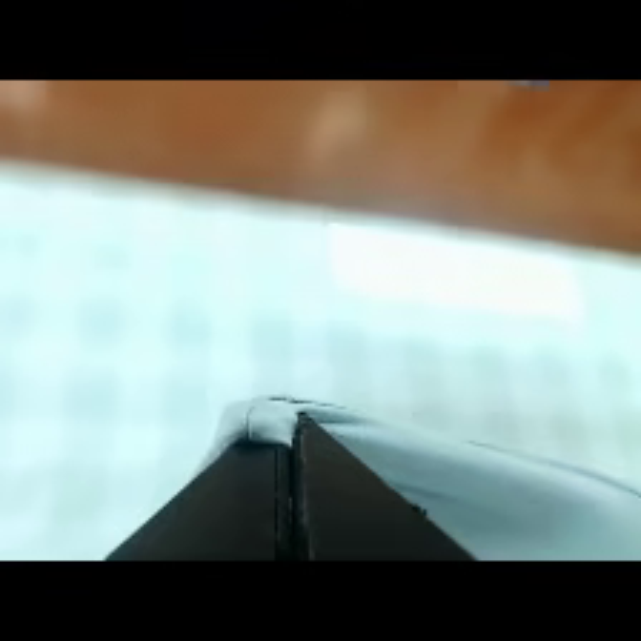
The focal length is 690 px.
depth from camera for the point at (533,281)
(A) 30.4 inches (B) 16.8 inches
(A) 30.4 inches

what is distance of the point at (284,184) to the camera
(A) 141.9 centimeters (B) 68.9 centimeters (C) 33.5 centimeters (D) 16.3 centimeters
(B) 68.9 centimeters

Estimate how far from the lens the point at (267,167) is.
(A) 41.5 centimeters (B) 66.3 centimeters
(B) 66.3 centimeters

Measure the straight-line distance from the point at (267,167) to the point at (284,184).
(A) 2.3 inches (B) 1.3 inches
(B) 1.3 inches

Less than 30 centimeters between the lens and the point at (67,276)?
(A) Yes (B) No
(B) No

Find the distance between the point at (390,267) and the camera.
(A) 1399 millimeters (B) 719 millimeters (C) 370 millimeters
(B) 719 millimeters

